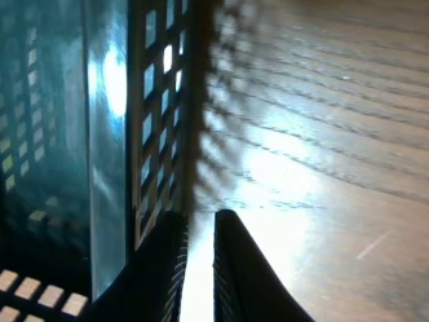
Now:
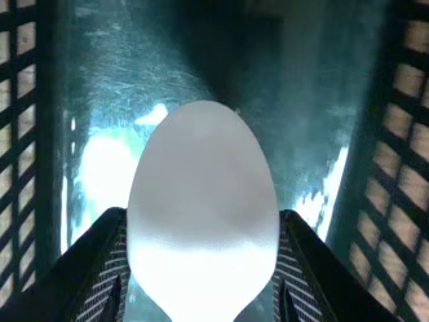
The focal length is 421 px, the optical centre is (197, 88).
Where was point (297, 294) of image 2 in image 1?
on the gripper
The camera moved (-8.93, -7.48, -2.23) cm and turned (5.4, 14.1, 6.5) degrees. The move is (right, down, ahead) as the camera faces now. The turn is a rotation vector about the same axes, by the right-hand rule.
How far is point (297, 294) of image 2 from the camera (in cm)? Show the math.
Match in image 1: it moves with the camera, so can't triangulate
Depth ~ 8.6 cm
